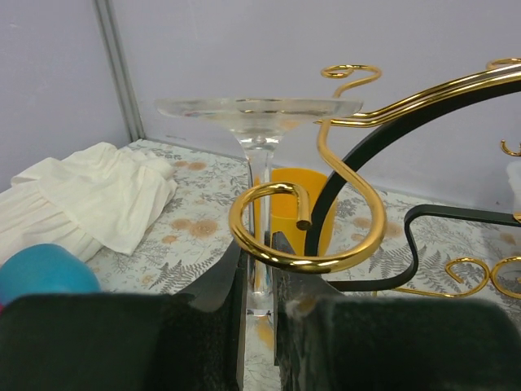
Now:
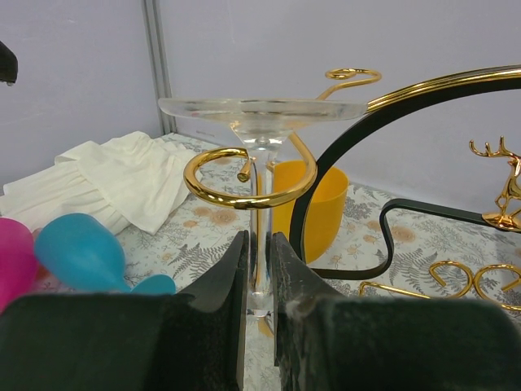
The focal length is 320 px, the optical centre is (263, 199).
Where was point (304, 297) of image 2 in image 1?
on the gripper
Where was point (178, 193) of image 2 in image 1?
[153, 206]
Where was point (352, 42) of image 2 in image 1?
[322, 34]
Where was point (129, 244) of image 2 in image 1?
[103, 269]
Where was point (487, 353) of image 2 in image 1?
on the gripper
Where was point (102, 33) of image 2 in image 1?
[52, 37]
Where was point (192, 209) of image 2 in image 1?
[170, 223]
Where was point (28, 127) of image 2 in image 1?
out of view
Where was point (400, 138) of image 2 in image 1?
hidden
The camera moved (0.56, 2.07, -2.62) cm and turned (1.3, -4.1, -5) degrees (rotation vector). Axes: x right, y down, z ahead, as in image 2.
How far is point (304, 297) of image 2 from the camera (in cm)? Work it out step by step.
Match in image 1: it moves with the camera, so can't triangulate
Estimated depth ≈ 7.6 cm
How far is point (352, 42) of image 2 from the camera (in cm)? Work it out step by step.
Match in image 1: (322, 34)
Lens distortion: small
With the camera's turn undone = (322, 34) rotated by (-1.3, 4.1, 5) degrees = (359, 47)
Parallax in x = 359 − 352 = 7 px, too small to triangulate
Estimated depth ≈ 55.6 cm
